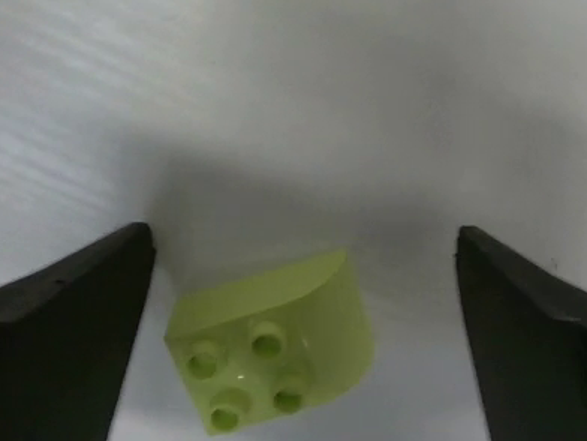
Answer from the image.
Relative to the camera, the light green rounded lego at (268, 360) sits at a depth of 145 millimeters.
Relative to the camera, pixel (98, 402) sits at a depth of 123 millimeters.
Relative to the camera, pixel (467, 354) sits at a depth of 170 millimeters.
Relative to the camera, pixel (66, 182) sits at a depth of 147 millimeters.
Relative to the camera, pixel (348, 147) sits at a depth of 145 millimeters.
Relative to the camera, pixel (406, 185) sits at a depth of 150 millimeters.
